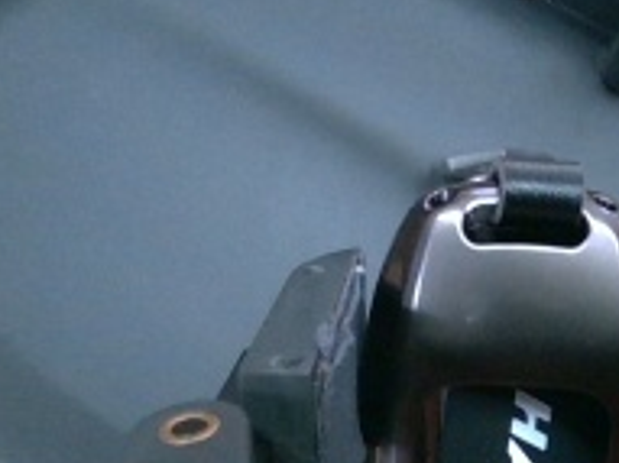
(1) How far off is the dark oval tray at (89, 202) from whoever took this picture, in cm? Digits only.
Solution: 16.6
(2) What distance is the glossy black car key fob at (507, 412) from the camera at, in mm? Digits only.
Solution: 81
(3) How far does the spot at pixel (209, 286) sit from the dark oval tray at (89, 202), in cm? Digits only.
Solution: 3.3
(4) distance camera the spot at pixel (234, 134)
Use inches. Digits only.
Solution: 6.6
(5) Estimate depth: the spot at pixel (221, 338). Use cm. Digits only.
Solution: 15.3
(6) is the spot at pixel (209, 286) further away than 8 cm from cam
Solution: yes
